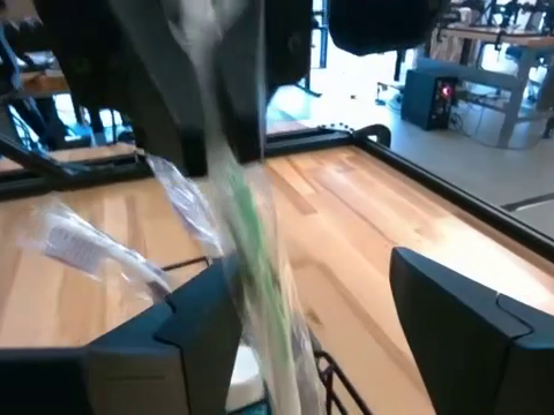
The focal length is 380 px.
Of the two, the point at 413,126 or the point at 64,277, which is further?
the point at 413,126

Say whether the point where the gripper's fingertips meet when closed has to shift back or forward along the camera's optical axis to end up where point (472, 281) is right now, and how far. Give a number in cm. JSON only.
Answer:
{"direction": "back", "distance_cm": 2.7}

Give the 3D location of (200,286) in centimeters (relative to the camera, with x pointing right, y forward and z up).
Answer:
(-1.6, 8.0, -1.7)

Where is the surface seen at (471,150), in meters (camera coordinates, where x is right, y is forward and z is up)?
(1.499, 2.834, 0.441)

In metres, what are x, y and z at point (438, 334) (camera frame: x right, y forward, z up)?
(0.035, 0.080, -0.028)

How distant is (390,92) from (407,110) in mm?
685

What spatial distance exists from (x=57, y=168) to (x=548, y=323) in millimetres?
613

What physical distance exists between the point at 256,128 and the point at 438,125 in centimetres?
356.3

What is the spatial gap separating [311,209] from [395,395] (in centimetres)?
27.8

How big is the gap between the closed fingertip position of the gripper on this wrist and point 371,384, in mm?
214

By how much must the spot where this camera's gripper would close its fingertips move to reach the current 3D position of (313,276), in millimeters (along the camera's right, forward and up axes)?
(24, 282, -54)

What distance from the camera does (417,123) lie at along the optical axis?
3.315 metres

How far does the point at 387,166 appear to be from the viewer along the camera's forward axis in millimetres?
630

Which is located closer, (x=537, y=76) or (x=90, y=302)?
(x=90, y=302)

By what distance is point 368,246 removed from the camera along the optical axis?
0.435 m

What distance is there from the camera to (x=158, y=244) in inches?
17.49

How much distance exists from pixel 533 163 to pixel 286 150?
8.840 feet

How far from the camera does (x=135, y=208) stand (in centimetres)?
51.9

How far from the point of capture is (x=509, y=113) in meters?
2.830

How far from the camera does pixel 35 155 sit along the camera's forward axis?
0.534 metres

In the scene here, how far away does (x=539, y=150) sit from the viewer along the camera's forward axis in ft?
9.308

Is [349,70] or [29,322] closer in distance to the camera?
[29,322]

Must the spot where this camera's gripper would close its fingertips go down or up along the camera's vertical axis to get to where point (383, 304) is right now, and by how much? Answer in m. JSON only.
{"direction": "down", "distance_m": 0.074}

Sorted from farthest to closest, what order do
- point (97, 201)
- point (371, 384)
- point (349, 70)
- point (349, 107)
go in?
point (349, 70), point (349, 107), point (97, 201), point (371, 384)

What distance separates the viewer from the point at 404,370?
290mm

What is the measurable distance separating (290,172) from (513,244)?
328mm

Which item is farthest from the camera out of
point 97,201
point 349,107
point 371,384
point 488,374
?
point 349,107
